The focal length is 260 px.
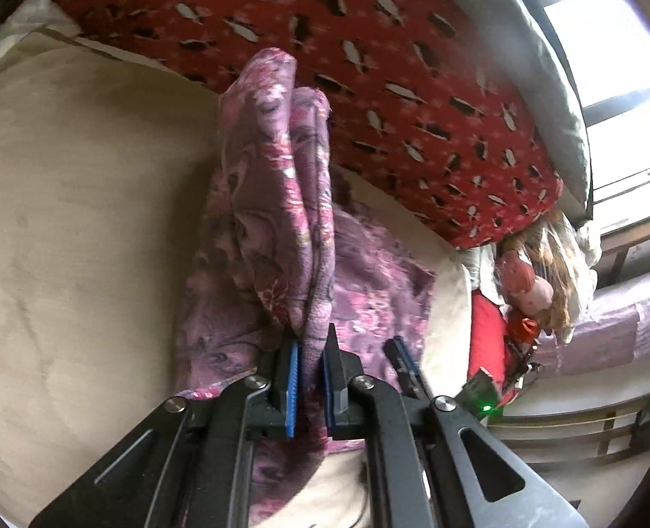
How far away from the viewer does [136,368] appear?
0.142 m

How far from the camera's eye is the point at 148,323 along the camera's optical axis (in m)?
0.157

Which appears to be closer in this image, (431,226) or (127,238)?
(127,238)

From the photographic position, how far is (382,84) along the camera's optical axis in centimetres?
27.8

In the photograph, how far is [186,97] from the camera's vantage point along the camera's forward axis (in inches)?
8.48

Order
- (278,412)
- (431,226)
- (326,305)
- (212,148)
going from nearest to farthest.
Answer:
(278,412), (326,305), (212,148), (431,226)

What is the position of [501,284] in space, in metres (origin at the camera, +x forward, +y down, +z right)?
(0.743, 0.068, 0.590)

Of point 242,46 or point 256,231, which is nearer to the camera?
point 256,231

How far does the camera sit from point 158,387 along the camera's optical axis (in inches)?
5.83

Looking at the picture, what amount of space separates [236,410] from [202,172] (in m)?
0.219

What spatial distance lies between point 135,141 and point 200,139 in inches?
2.65

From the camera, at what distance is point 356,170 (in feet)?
1.396

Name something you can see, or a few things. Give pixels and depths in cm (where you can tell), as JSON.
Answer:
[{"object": "window", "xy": [623, 89]}, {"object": "red blanket", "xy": [408, 89], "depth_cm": 27.8}]

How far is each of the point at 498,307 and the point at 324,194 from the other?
2.834 feet

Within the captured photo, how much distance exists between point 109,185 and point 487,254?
91.1cm

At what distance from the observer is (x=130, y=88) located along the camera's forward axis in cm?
17.0

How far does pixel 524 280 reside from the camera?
684mm

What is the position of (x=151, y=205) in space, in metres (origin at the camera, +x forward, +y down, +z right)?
(0.176, -0.048, -0.139)
